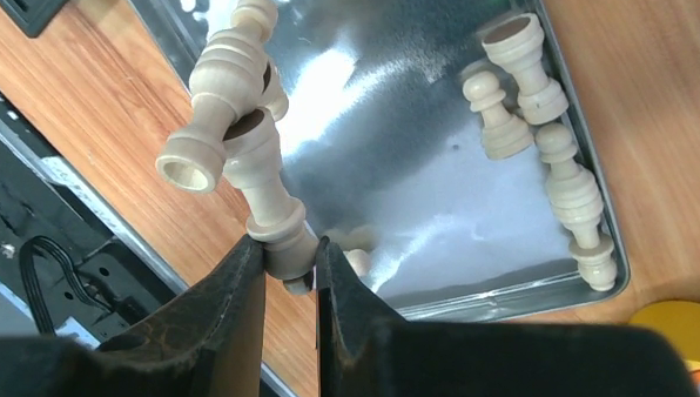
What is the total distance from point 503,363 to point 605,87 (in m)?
0.158

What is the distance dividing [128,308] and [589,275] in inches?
9.10

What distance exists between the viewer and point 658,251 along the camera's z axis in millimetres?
195

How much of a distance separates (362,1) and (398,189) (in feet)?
0.242

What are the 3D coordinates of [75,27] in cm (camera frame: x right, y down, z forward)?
(-11.2, -7.0, 19.5)

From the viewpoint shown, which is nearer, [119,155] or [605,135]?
[605,135]

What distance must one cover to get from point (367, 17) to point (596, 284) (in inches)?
5.04

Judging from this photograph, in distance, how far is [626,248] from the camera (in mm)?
197

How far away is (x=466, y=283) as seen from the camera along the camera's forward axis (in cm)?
22.2

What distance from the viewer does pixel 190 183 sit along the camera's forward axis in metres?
0.107

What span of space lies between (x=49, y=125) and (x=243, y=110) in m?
0.162

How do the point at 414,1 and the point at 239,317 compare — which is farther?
the point at 414,1

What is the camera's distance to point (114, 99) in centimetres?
21.0

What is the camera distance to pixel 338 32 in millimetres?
174

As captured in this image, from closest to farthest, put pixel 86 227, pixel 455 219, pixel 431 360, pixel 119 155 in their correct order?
pixel 431 360 → pixel 455 219 → pixel 119 155 → pixel 86 227

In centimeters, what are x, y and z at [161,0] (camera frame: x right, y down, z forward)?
(-7.0, -7.3, 17.9)

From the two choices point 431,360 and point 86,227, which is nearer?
point 431,360

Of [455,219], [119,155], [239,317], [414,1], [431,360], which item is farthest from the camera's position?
[119,155]

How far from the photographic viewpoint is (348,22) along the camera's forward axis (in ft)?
0.562

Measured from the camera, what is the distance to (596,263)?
0.611 ft

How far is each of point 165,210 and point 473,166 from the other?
0.145 m

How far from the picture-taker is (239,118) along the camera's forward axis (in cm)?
11.6

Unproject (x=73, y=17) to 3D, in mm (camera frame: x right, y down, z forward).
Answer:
(-112, -73, 193)
